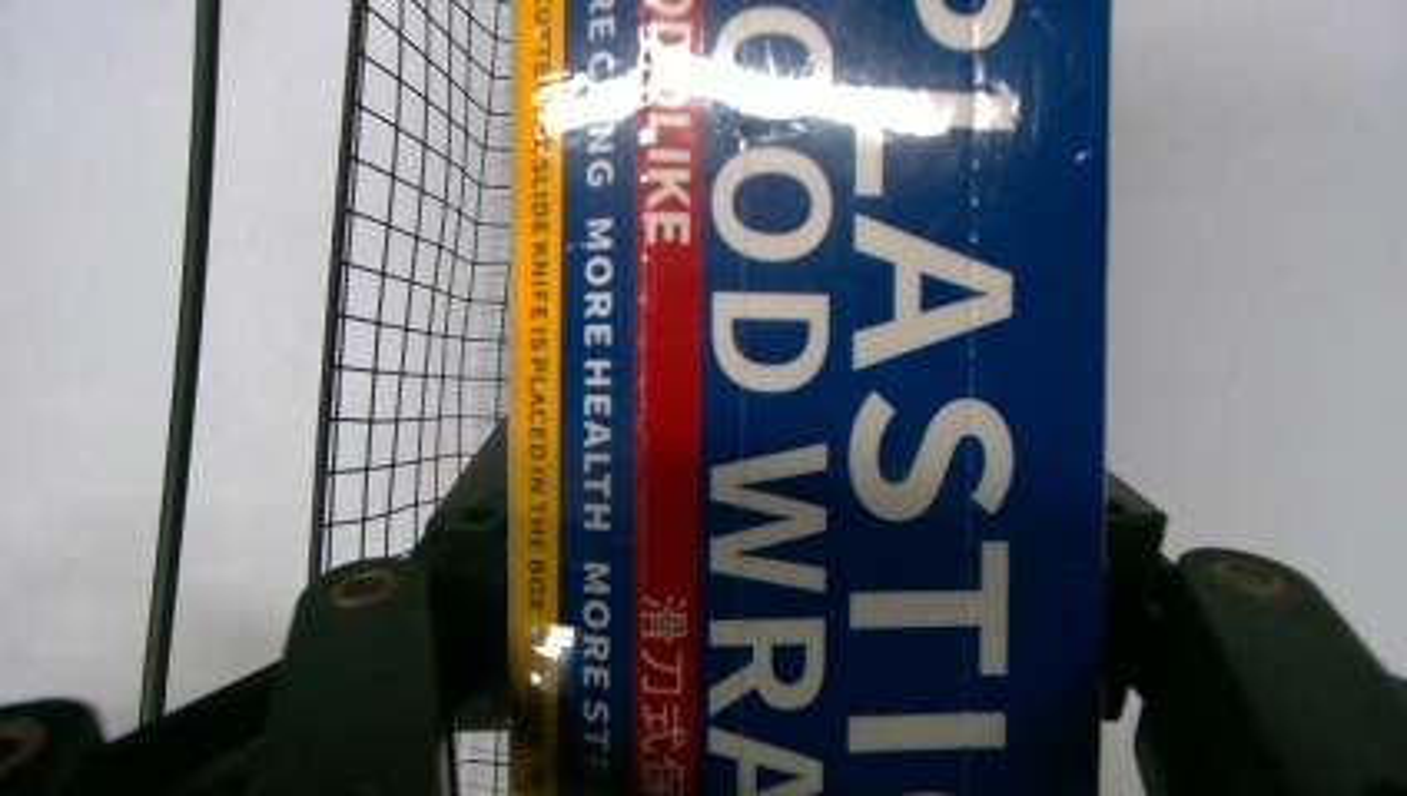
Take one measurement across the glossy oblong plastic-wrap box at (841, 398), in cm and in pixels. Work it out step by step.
Real size: about 5.3 cm
Edges: (512, 398), (1100, 398)
Size in the image = 1100 - 512 = 588 px
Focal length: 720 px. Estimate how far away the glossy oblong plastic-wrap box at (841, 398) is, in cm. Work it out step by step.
Depth = focal length * real size / size in the image = 720 * 5.3 / 588 = 6.5 cm
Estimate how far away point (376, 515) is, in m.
0.259
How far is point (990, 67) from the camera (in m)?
0.062
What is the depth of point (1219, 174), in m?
0.197
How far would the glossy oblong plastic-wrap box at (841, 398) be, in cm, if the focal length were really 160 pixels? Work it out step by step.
Depth = focal length * real size / size in the image = 160 * 5.3 / 588 = 1.4 cm
